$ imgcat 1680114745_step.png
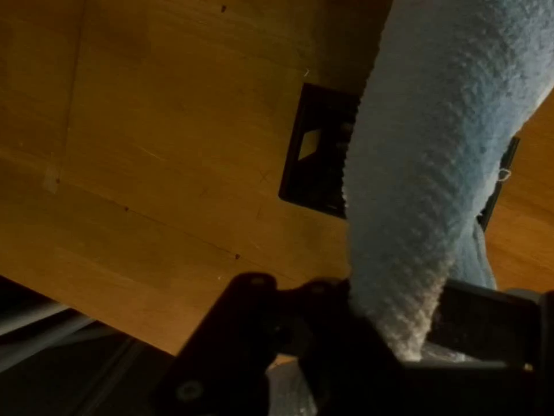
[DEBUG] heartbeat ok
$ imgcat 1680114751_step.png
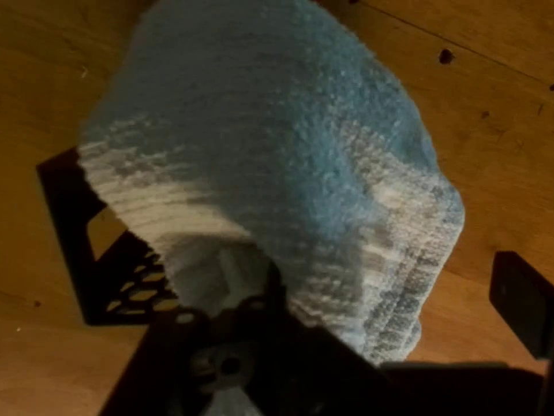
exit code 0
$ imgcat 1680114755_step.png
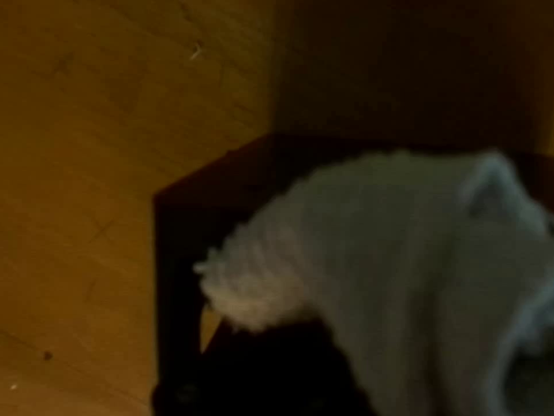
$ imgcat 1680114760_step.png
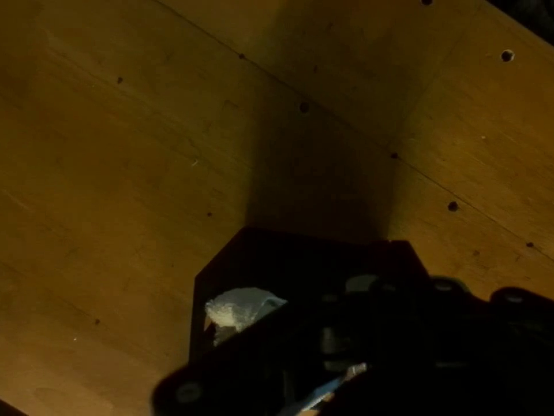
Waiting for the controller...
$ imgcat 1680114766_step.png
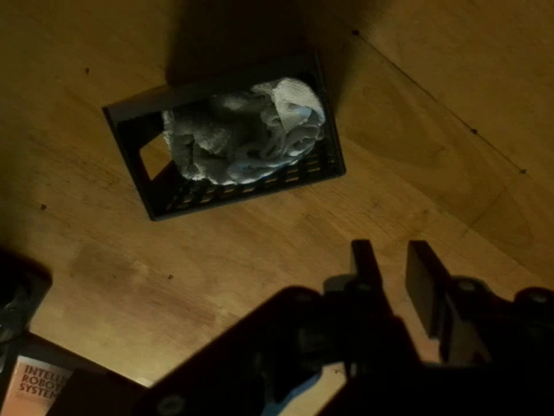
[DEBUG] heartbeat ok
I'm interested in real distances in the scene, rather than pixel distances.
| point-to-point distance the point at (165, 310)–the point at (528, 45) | 45 centimeters |
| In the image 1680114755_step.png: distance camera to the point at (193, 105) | 21 centimeters |
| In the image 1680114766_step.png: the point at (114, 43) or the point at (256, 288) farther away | the point at (256, 288) |
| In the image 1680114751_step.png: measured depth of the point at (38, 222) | 34 centimeters |
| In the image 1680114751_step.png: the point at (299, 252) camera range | 14 centimeters |
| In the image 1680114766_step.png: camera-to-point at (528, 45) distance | 35 centimeters |
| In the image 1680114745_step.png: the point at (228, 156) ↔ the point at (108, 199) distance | 16 centimeters |
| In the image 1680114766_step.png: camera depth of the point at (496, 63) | 36 centimeters |
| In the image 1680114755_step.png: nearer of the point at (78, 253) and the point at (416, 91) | the point at (416, 91) |
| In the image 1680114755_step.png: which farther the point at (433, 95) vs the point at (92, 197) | the point at (92, 197) |
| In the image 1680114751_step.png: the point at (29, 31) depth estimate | 28 centimeters |
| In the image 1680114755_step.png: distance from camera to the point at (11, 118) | 23 centimeters |
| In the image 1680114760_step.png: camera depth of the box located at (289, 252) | 34 centimeters |
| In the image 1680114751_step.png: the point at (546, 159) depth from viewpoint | 29 centimeters |
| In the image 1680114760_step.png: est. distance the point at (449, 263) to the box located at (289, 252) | 15 centimeters |
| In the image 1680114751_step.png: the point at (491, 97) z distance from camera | 27 centimeters |
